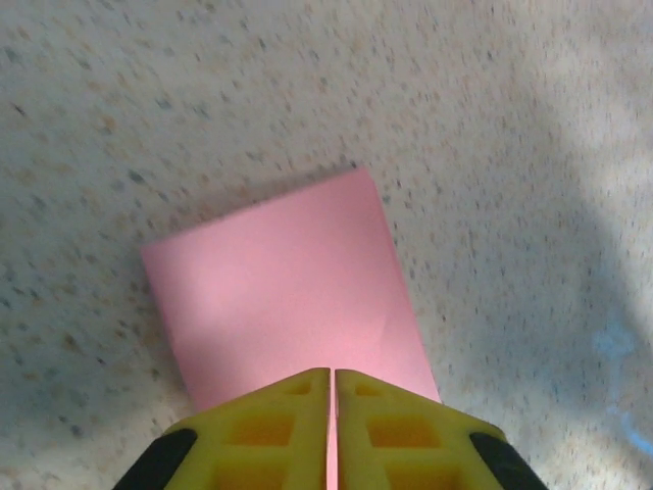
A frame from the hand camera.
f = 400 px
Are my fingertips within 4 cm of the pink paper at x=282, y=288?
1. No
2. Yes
1
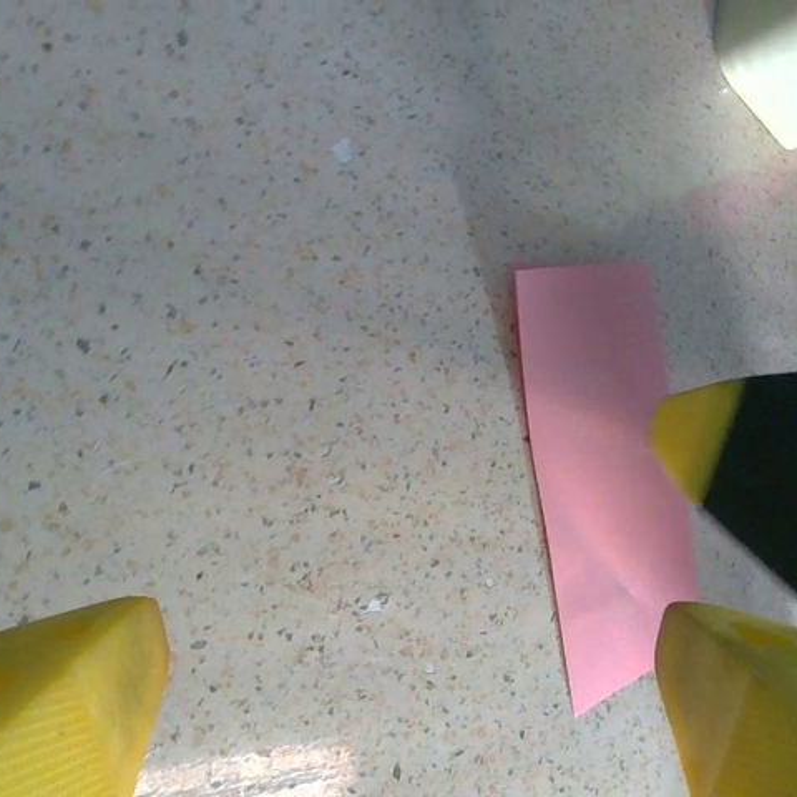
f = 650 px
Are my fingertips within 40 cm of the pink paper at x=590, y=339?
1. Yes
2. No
1
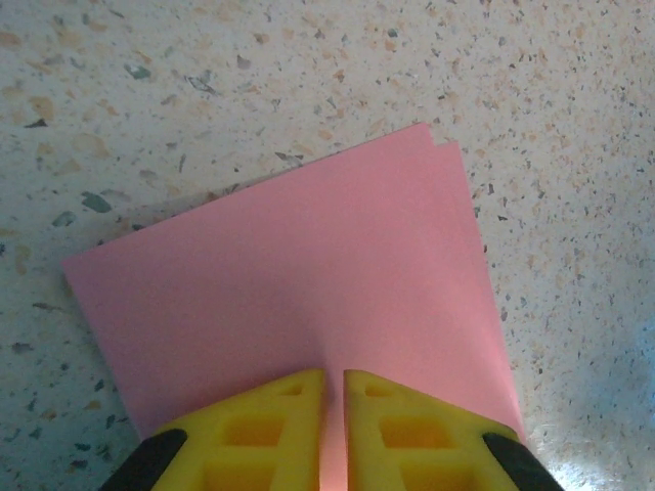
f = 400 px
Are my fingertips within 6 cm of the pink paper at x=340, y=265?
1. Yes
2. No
1
